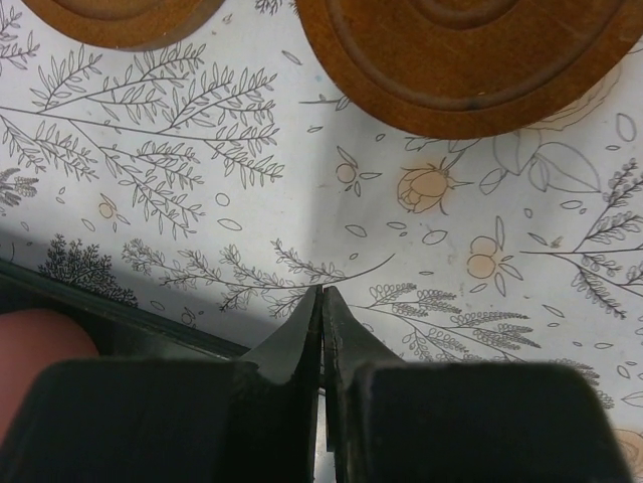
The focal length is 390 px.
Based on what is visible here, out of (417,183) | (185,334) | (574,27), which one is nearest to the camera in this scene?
(574,27)

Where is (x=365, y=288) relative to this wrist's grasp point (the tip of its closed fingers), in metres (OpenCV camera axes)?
(0.018, -0.001, 0.018)

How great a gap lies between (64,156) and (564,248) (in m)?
0.216

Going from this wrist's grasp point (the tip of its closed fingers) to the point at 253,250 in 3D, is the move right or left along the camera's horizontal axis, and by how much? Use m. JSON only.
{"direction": "left", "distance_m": 0.031}

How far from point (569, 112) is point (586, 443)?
0.131 metres

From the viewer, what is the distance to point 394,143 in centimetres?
14.5

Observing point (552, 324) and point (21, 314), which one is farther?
point (21, 314)

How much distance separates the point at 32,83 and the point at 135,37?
6.7cm

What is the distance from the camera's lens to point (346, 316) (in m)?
0.110

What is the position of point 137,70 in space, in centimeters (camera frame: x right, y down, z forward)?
(-7.7, -7.1, 15.9)

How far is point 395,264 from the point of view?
0.161m

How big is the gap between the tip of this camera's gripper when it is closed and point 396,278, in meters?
0.033

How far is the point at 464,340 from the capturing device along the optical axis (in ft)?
0.540

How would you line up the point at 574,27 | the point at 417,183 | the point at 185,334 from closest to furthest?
the point at 574,27 < the point at 417,183 < the point at 185,334

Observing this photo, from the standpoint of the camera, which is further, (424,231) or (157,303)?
(157,303)

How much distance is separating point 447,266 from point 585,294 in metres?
0.052

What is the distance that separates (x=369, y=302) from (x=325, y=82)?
9.0cm

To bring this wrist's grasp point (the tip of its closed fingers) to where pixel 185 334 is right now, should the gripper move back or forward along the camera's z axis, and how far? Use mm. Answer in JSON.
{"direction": "forward", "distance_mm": 43}

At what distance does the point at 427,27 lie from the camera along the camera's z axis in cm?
12.3

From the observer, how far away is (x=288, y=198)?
0.162 m

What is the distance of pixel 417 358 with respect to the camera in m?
0.173

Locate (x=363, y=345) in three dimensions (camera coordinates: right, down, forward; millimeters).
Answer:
(9, 22, 88)

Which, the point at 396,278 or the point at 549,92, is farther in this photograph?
the point at 396,278

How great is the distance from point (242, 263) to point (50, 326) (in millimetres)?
112

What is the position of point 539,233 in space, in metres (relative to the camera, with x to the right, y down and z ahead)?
(0.079, -0.004, 0.144)

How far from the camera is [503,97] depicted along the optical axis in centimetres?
12.3

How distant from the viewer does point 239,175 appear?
0.163 metres
